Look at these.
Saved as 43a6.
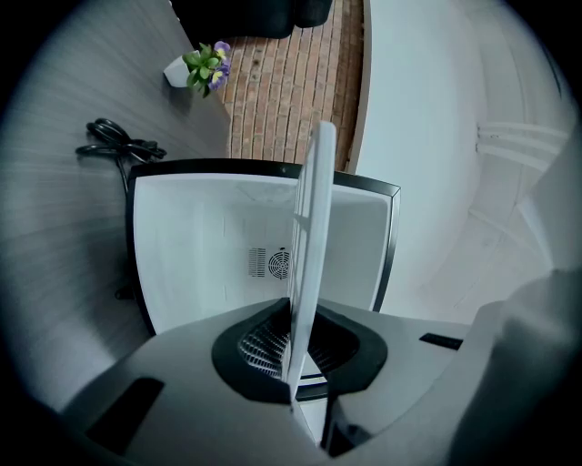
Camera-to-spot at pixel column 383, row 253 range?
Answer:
19.6cm
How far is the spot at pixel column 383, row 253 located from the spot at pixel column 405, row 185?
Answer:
75.2cm
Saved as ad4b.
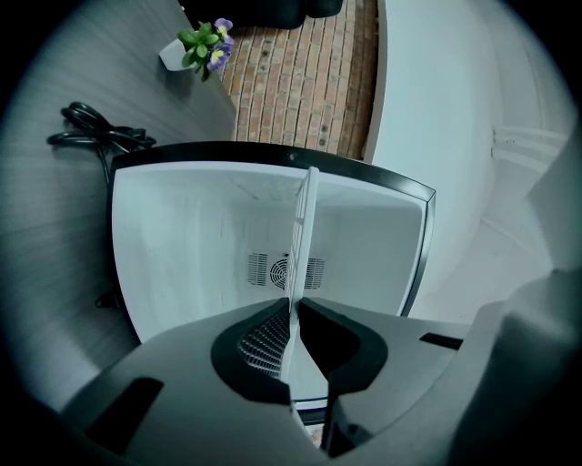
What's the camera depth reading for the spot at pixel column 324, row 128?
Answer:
57.5cm
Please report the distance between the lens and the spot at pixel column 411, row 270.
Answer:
13.8cm
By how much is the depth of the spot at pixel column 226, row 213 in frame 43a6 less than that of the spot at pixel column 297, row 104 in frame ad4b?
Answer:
15.5cm
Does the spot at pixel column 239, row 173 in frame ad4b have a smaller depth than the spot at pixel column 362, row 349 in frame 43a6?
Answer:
No
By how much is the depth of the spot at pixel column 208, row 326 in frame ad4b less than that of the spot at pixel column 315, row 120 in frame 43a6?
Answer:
54.3cm
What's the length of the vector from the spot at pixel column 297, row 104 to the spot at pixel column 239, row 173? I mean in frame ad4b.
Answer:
68.7cm
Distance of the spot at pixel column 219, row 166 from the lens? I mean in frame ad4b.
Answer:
11.1cm
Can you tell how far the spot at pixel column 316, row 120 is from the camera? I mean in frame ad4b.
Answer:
55.6cm
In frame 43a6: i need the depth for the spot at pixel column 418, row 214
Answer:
72.8cm
